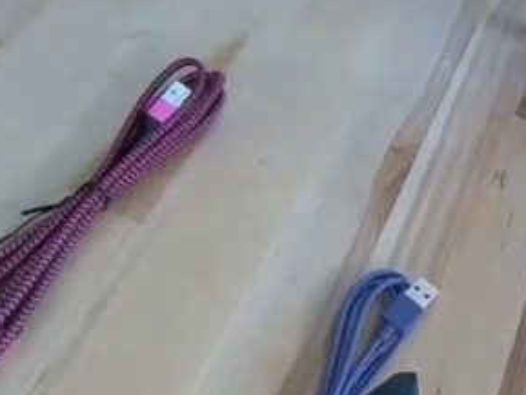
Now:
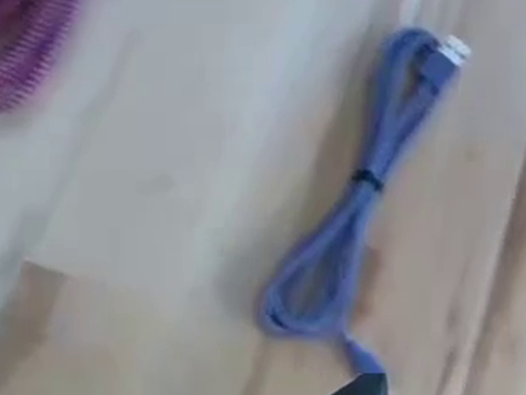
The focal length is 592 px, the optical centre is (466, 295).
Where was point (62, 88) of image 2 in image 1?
[24, 357]
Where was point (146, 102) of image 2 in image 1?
[104, 364]
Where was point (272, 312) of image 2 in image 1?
out of view
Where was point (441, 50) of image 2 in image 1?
[408, 292]
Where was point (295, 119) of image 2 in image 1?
[254, 369]
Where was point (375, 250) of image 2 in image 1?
out of view
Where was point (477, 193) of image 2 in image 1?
out of view
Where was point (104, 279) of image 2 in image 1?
out of view
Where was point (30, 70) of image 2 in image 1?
out of view
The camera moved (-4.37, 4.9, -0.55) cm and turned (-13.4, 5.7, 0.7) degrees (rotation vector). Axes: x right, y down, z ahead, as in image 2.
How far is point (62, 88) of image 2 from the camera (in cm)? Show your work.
In image 1: (24, 357)
Lens distortion: too large to triangulate
Estimated depth ≈ 20.6 cm
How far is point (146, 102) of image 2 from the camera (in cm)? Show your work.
In image 1: (104, 364)
Lens distortion: small
Corrected for the turn = (104, 364) rotated by (13.4, -5.7, -0.7) degrees = (18, 230)
Shift in x = 18 - 146 = -128 px
Pixels from centre = 18 - 466 = -448 px
Depth = (focal length × move right - pixels from centre × move ahead) / shift = (592 × (-4.37) - (-448) × (-0.55)) / (-128) = (-2587.04 - 246.4) / (-128) = -2833.44 / (-128) = 22.1 cm
